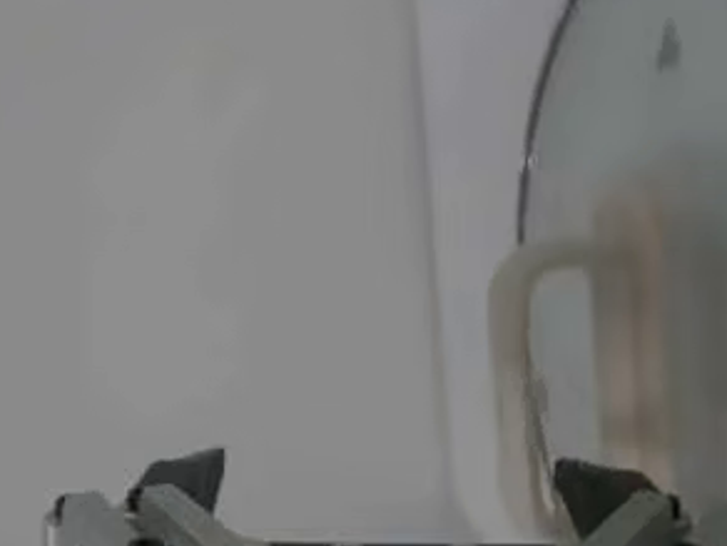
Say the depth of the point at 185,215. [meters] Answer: Approx. 0.500 meters.
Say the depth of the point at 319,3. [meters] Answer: Approx. 0.503 meters.
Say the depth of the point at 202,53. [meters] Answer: Approx. 0.493 meters.
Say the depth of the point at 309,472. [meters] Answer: Approx. 0.531 meters.
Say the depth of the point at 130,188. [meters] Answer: Approx. 0.493 meters.
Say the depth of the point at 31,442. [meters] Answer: Approx. 0.496 meters.
